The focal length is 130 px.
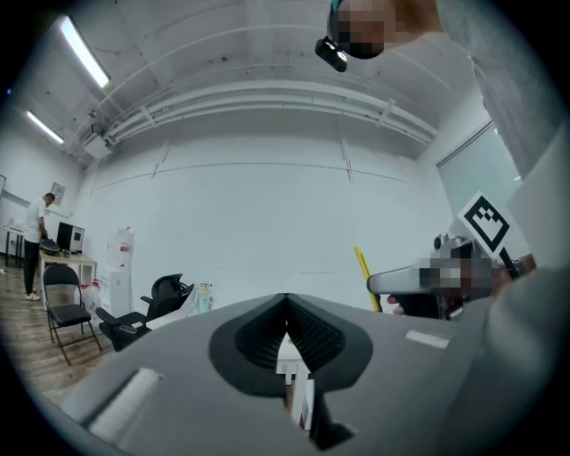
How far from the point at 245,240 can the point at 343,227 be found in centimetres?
90.5

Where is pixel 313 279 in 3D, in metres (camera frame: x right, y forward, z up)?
(0.245, 1.086, -0.452)

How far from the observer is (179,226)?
116.7 cm

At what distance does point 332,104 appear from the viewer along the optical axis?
108.8cm

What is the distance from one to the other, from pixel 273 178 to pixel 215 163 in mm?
721

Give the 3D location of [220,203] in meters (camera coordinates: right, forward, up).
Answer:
(-0.622, 1.233, 0.223)

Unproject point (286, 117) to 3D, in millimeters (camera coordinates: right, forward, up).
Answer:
(30, 1568, 1519)

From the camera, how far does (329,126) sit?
1542 millimetres

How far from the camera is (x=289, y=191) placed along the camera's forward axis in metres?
1.276

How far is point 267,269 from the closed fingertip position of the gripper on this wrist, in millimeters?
1045

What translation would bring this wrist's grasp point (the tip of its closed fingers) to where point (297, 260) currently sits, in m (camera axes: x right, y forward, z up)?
(0.109, 1.012, -0.240)

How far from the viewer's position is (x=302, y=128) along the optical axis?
1.510m

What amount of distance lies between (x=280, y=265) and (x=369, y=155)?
5.602 feet

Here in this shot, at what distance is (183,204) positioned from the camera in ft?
4.020

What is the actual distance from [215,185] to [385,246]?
6.036 ft

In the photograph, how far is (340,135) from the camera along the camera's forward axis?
150.1 centimetres

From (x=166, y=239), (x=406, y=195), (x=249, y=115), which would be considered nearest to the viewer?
(x=166, y=239)

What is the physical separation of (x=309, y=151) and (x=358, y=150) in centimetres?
66.3

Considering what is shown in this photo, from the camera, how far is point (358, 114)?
45.18 inches

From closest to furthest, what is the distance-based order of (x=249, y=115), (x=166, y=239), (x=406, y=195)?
1. (x=166, y=239)
2. (x=406, y=195)
3. (x=249, y=115)

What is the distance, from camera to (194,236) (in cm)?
114.7

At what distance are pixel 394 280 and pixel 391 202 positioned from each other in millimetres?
1631

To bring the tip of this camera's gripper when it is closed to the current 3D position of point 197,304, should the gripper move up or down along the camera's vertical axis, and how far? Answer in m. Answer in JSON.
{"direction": "down", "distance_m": 0.477}

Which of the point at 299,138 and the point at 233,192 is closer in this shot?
the point at 233,192

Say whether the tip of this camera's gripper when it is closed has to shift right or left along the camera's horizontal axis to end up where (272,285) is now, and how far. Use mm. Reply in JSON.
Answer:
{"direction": "left", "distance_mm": 101}

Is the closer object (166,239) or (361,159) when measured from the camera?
(166,239)

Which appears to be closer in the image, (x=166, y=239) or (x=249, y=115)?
(x=166, y=239)
